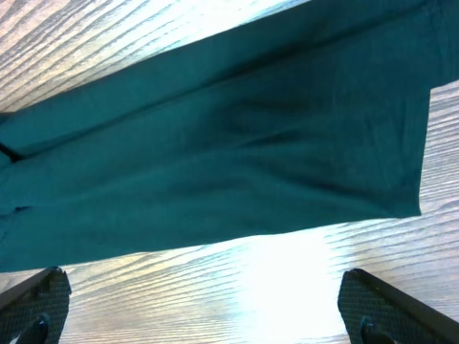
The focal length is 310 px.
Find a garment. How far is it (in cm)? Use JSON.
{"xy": [250, 137], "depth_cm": 27.2}
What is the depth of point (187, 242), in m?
0.336
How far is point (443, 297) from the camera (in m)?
0.315
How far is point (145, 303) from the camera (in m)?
0.407
